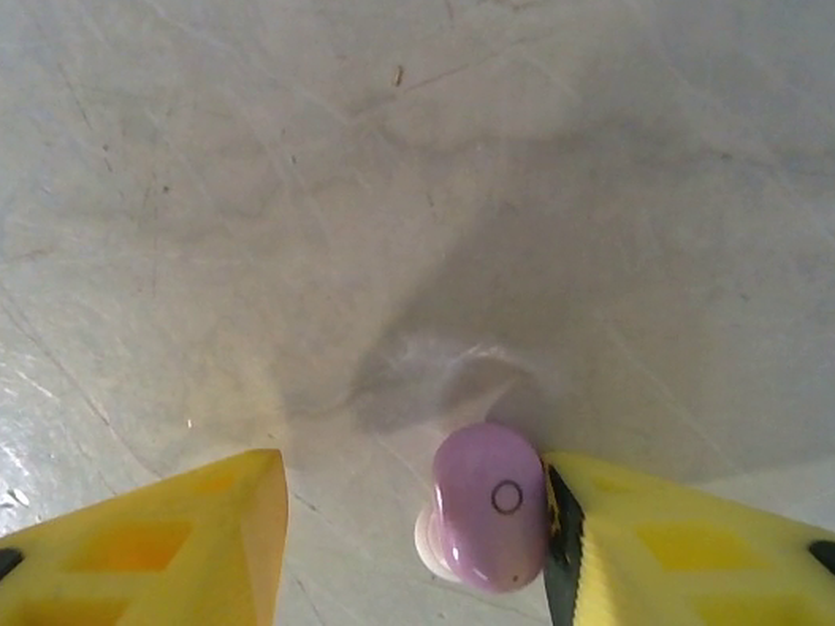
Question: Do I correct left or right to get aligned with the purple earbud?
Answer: right

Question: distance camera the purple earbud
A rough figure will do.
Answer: 85mm

